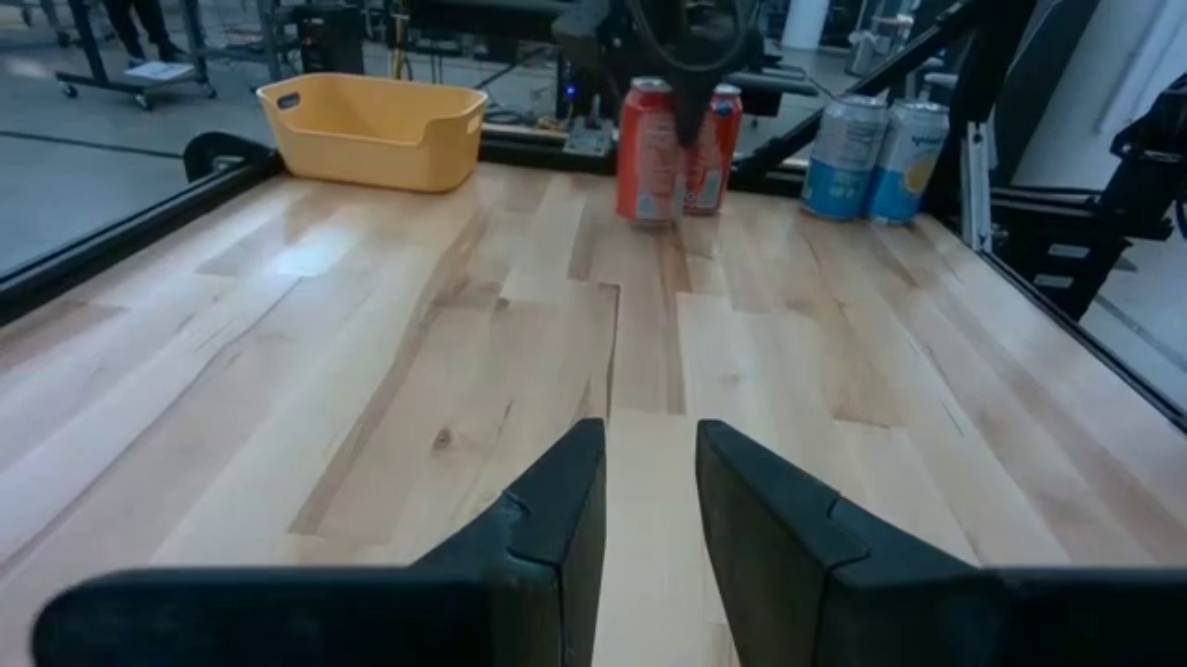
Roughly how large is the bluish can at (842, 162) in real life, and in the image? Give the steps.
Real size: about 12.4 cm
Edges: (827, 215), (862, 96)
Apparent size = sqrt((862 - 827)^2 + (215 - 96)^2) = 124 px
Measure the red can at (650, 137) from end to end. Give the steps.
Real size: about 12.3 cm
Edges: (650, 78), (650, 221)
Apparent size = 221 - 78 = 143 px
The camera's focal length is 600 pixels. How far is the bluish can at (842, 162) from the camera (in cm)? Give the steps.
Distance from the camera = focal length * real size / apparent size = 600 * 12.4 / 124 = 60.0 cm
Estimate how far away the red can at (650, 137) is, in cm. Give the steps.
Distance from the camera = focal length * real size / apparent size = 600 * 12.3 / 143 = 51.6 cm
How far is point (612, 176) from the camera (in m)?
0.709
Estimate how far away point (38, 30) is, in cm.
441.4
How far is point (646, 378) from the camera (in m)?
0.369
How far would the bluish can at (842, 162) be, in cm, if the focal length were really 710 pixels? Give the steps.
Distance from the camera = focal length * real size / apparent size = 710 * 12.4 / 124 = 71.0 cm
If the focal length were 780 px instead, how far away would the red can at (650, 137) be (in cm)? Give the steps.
Distance from the camera = focal length * real size / apparent size = 780 * 12.3 / 143 = 67.1 cm
